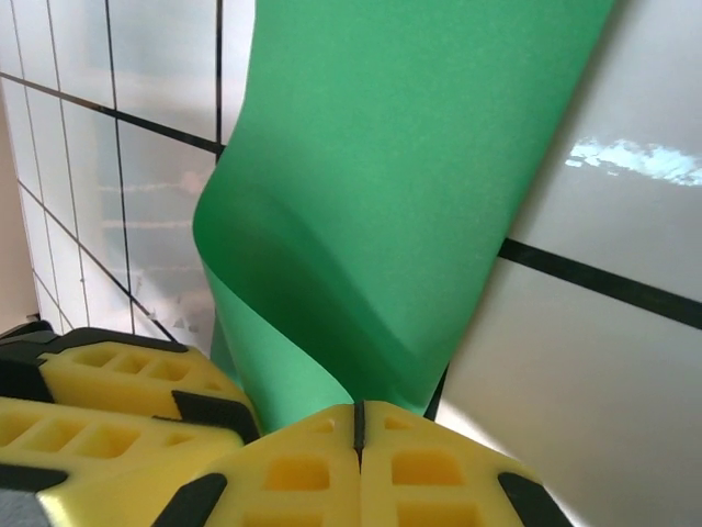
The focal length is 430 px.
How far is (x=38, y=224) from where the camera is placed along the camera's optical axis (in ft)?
1.33

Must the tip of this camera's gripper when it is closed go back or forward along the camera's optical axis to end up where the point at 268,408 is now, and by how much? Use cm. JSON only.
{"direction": "forward", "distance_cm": 2.4}

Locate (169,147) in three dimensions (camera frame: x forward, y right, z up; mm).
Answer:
(176, -74, 49)

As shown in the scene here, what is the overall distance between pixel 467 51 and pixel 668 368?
6.3 centimetres

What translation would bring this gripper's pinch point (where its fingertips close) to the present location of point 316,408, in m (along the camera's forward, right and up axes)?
(0.015, -0.011, -0.001)

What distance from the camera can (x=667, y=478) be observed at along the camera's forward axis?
70 mm

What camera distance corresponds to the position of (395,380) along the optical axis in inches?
4.08

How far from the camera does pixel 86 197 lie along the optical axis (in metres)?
0.28

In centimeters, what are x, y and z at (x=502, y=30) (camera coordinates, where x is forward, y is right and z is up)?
(7.3, 2.6, 4.1)

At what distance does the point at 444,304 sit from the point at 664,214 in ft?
0.14

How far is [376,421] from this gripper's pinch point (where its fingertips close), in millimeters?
14

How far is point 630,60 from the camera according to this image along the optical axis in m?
0.06

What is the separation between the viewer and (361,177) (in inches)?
4.02

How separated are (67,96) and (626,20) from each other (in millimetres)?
301

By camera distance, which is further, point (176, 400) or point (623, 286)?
point (176, 400)

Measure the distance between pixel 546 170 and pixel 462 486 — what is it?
53mm

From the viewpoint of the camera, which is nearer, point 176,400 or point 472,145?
point 472,145

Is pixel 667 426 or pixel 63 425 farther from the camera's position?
pixel 63 425

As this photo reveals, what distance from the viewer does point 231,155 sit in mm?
133

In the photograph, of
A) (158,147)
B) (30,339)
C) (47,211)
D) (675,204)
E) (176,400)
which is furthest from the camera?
(47,211)

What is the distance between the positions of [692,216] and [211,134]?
139 millimetres

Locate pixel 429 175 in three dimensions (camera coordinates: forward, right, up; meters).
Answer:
(0.089, 0.016, 0.019)

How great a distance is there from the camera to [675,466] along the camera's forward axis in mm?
69

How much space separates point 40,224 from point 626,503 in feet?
1.57

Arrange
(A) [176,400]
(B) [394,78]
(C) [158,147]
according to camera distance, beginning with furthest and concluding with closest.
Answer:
(C) [158,147], (A) [176,400], (B) [394,78]

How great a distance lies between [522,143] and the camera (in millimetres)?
76

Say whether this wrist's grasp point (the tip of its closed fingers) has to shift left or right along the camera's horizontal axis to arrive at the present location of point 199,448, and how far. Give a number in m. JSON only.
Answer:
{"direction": "left", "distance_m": 0.037}
